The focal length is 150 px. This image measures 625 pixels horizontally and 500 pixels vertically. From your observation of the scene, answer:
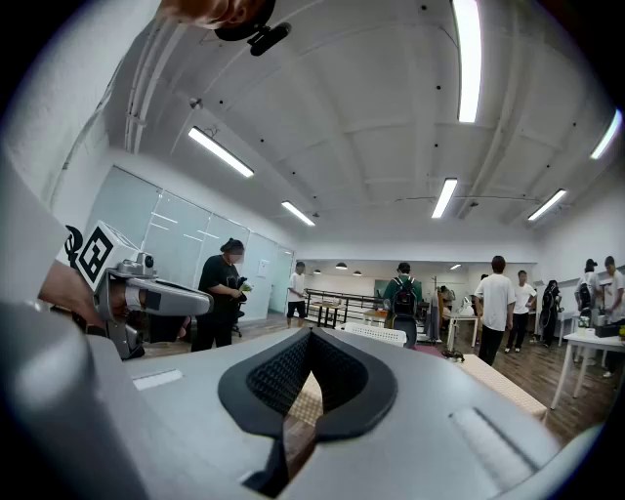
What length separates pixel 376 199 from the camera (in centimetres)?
379.8

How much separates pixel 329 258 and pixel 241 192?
3.19 metres

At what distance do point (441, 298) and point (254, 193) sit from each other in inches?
208.27

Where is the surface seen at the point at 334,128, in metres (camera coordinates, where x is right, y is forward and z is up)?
(0.370, 2.051, 2.057)

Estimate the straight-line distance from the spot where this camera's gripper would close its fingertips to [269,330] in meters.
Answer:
3.54

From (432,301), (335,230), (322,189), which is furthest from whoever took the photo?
(335,230)

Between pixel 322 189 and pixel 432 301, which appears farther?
pixel 322 189

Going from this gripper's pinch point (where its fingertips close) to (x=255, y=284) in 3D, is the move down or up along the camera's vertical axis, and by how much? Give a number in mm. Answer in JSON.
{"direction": "down", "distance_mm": 828}

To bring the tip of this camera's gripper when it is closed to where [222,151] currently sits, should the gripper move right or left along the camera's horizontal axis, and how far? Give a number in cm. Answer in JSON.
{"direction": "left", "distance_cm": 134.8}

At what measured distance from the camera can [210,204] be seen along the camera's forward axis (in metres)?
2.70

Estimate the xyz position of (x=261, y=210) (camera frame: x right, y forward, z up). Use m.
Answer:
(-1.418, 3.901, 1.122)

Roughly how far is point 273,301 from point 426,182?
5.40 meters

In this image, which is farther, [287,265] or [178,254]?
[287,265]

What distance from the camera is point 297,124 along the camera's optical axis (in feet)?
6.74

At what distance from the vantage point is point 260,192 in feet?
12.56

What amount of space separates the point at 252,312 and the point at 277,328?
0.80m

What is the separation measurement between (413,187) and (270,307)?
5.40 m

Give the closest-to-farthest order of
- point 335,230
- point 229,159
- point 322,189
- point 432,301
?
point 229,159 → point 432,301 → point 322,189 → point 335,230

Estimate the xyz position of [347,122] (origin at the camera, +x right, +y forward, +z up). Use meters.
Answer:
(0.564, 1.925, 2.086)

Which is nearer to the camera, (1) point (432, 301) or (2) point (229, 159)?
(2) point (229, 159)

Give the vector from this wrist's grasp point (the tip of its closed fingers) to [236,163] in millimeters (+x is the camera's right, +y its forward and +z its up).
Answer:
(-1201, 1908, 1451)

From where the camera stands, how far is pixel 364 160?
8.611 ft

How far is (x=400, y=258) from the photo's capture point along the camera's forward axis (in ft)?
11.99

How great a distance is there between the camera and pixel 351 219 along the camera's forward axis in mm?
4706

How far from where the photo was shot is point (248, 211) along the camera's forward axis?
3.54 metres

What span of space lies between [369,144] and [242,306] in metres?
4.38

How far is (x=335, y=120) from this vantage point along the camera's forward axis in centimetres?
191.2
